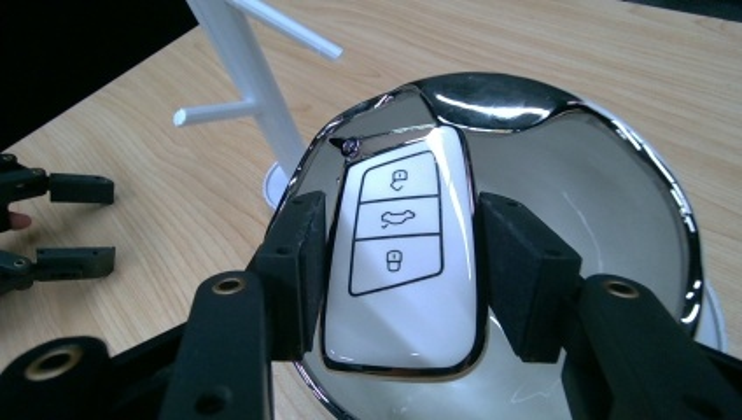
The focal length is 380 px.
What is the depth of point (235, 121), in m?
0.327
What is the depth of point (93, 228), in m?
0.289
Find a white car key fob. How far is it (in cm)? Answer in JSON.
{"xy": [403, 322], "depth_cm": 9.0}
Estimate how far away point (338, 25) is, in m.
0.380
